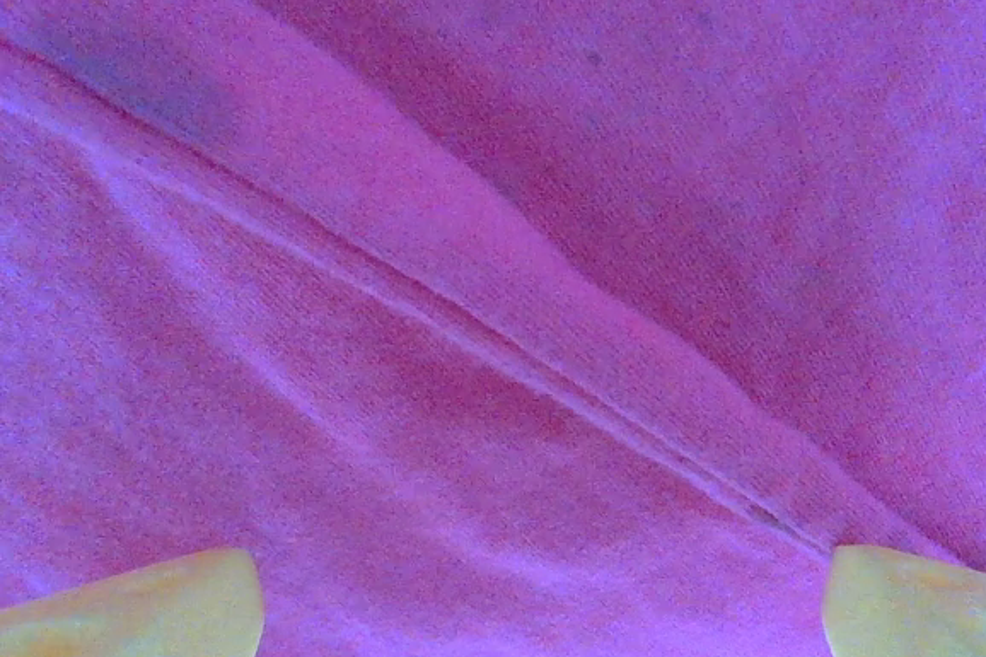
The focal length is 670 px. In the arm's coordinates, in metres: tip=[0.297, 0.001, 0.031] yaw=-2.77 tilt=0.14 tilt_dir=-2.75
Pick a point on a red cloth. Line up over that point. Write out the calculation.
Red cloth: at (536, 280)
Going straight down, the gripper lands at: (532, 533)
Gap right in the picture: about 0.000 m
Gap up in the picture: about 0.042 m
Picture right, in the arm's axes = (cos(yaw), sin(yaw)) = (cos(-2.77), sin(-2.77)) = (-0.932, -0.363)
Picture up, in the arm's axes = (-sin(yaw), cos(yaw)) = (0.363, -0.932)
Move = gap right * picture right + gap up * picture up = 0.000 * (-0.932, -0.363) + 0.042 * (0.363, -0.932) = (0.015, -0.039) m
Target = tip + move = (0.297, 0.001) + (0.015, -0.039) = (0.312, -0.038) m
Length of the move = sqrt(0.015^2 + (-0.039)^2) = 0.042 m
Lined up already (within 0.02 m)? 0.042 >= 0.02, so no
